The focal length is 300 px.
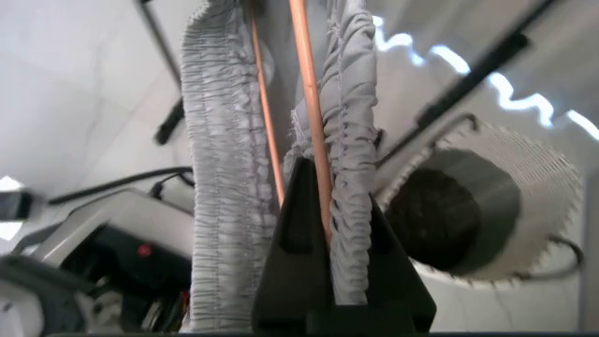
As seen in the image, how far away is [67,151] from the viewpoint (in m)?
1.047

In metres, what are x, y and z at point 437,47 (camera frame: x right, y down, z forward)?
(0.603, -0.521, 1.291)

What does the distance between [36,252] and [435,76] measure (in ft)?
4.897

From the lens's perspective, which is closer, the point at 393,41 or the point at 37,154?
the point at 37,154

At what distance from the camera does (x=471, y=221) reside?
99.7cm

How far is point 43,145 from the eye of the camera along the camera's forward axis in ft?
3.407

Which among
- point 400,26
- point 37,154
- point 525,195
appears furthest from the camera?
point 400,26

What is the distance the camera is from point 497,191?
91.1 centimetres

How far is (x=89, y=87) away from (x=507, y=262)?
1438mm

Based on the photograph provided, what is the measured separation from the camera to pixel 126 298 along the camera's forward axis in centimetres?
73.0

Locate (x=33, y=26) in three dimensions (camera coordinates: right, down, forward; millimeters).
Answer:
(-1032, -551, 1157)

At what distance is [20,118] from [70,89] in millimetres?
191

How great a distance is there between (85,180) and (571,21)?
171.1 centimetres

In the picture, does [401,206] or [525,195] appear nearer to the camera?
[525,195]

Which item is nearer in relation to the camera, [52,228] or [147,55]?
[52,228]

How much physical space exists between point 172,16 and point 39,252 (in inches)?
38.81

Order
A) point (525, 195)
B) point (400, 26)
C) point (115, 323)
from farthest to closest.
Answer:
point (400, 26)
point (525, 195)
point (115, 323)

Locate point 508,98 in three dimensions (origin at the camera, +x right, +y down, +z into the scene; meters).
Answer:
(0.915, -0.301, 1.293)

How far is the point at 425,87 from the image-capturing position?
4.217 feet

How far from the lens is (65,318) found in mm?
356

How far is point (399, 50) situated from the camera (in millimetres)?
1309

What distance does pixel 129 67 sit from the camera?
115.9cm

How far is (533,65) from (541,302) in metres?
0.892
